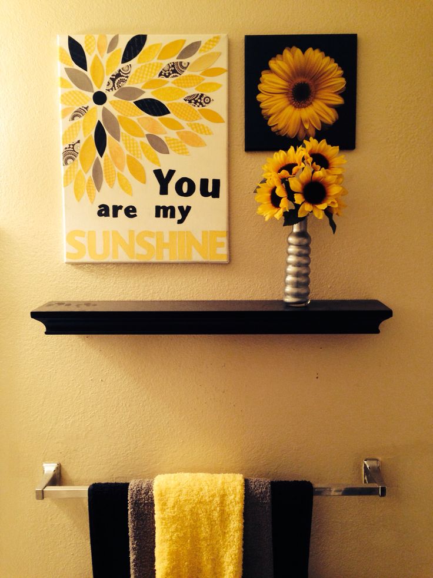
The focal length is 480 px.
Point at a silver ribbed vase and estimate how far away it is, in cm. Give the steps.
Position in the image: (298, 267)
Edge pixels: (296, 306), (300, 221)
Size in the image = sqrt((300 - 296)^2 + (306 - 221)^2) = 85 px
Actual size ≈ 15.0 cm
Distance from the camera = focal length * actual size / size in the image = 480 * 15.0 / 85 = 84.7 cm
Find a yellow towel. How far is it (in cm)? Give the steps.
Position in the image: (198, 525)
Edge pixels: (197, 577), (199, 474)
Size in the image = sqrt((199 - 197)^2 + (577 - 474)^2) = 103 px
Actual size ≈ 18.1 cm
Distance from the camera = focal length * actual size / size in the image = 480 * 18.1 / 103 = 84.3 cm
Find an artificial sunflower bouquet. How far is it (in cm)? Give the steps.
Position in the image: (302, 184)
Edge pixels: (257, 207), (345, 162)
Size in the image = sqrt((345 - 257)^2 + (207 - 162)^2) = 99 px
Actual size ≈ 16.5 cm
Distance from the camera = focal length * actual size / size in the image = 480 * 16.5 / 99 = 80.0 cm
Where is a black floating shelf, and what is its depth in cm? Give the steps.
Position in the image: (212, 317)
Edge pixels: (33, 317), (392, 314)
Size in the image = sqrt((392 - 33)^2 + (317 - 314)^2) = 359 px
Actual size ≈ 62.6 cm
Distance from the camera = focal length * actual size / size in the image = 480 * 62.6 / 359 = 83.7 cm
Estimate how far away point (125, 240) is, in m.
0.89
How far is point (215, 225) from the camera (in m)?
0.89
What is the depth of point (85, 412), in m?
0.93
